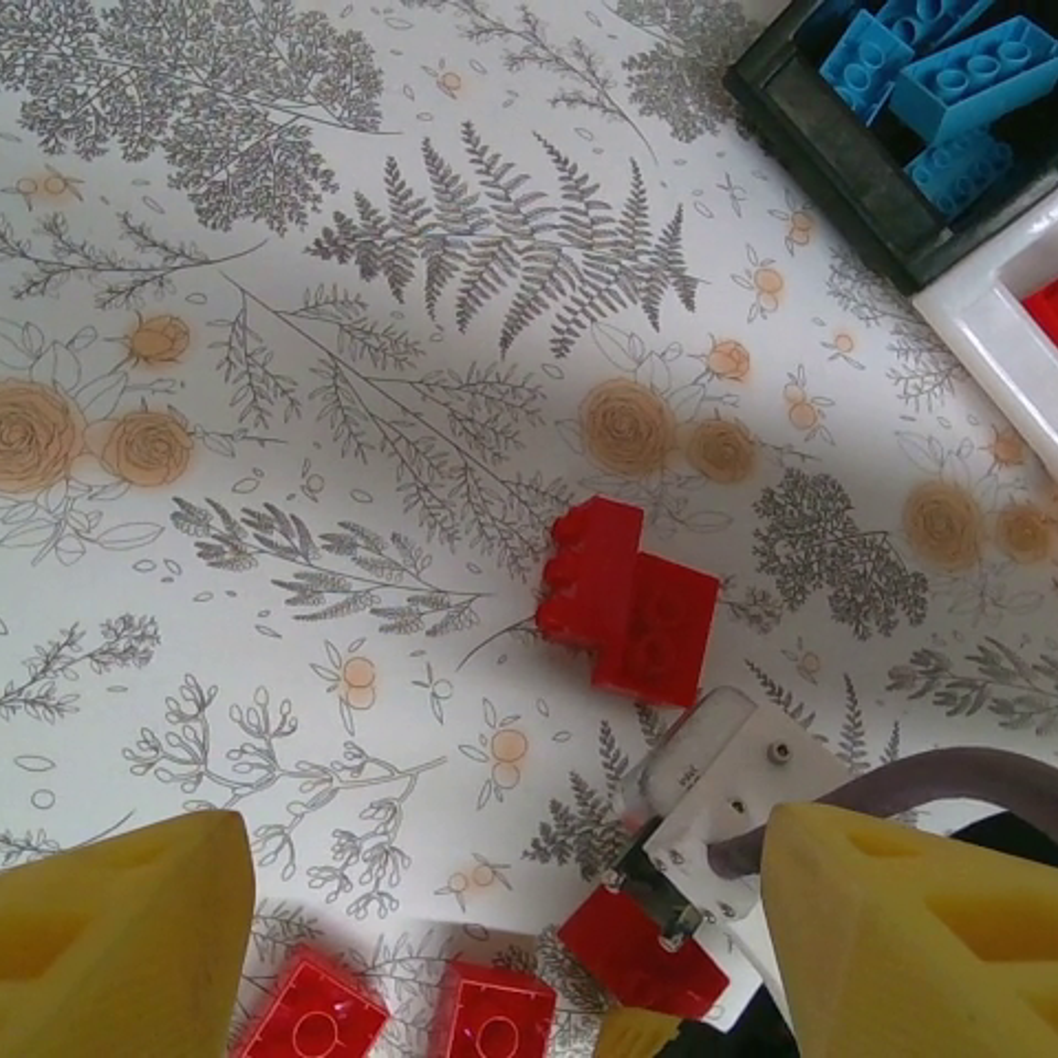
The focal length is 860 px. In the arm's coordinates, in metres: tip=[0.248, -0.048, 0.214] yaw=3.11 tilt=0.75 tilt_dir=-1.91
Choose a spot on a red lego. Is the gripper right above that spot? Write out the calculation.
Red lego: at (497, 1012)
Spot straight below the gripper: (342, 783)
Gap right in the picture ≈ 0.047 m
Gap up in the picture ≈ -0.068 m
Picture right, in the arm's axes = (cos(yaw), sin(yaw)) = (cos(3.11), sin(3.11)) = (-1.000, 0.032)
Picture up, in the arm's axes = (-sin(yaw), cos(yaw)) = (-0.032, -1.000)
Move = gap right × picture right + gap up × picture up = 0.047 × (-1.000, 0.032) + (-0.068) × (-0.032, -1.000) = (-0.045, 0.070) m
New position = tip + move = (0.248, -0.048) + (-0.045, 0.070) = (0.203, 0.022) m
Length of the move = √((-0.045)² + 0.070²) = 0.083 m
Lined up (within 0.02 m)? 0.083 ≥ 0.02, so no
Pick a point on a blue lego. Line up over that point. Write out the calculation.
Blue lego: at (957, 89)
Spot straight below the gripper: (342, 783)
Gap right in the picture ≈ 0.246 m
Gap up in the picture ≈ 0.279 m
Picture right, in the arm's axes = (cos(yaw), sin(yaw)) = (cos(3.11), sin(3.11)) = (-1.000, 0.032)
Picture up, in the arm's axes = (-sin(yaw), cos(yaw)) = (-0.032, -1.000)
Move = gap right × picture right + gap up × picture up = 0.246 × (-1.000, 0.032) + 0.279 × (-0.032, -1.000) = (-0.255, -0.271) m
New position = tip + move = (0.248, -0.048) + (-0.255, -0.271) = (-0.007, -0.319) m
Length of the move = √((-0.255)² + (-0.271)²) = 0.372 m
Lined up to begin with (within 0.02 m)? 0.372 ≥ 0.02, so no
